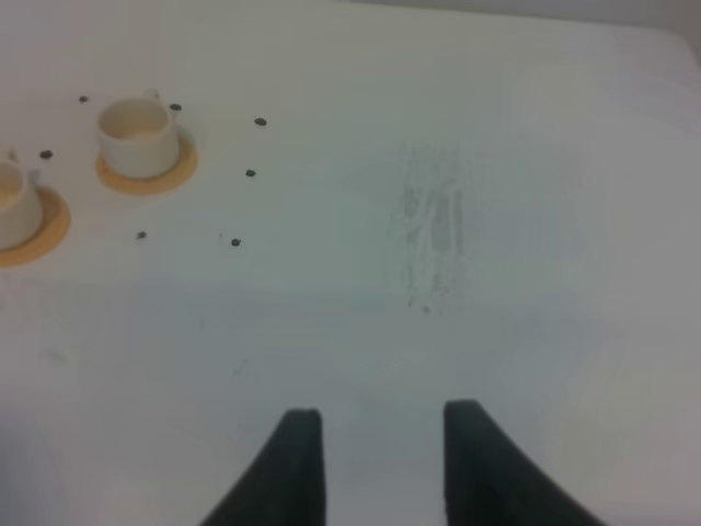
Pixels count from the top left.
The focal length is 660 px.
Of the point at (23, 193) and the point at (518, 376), the point at (23, 193) is higher.
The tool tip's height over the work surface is 21.7 cm.
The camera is 32.8 cm above the work surface.
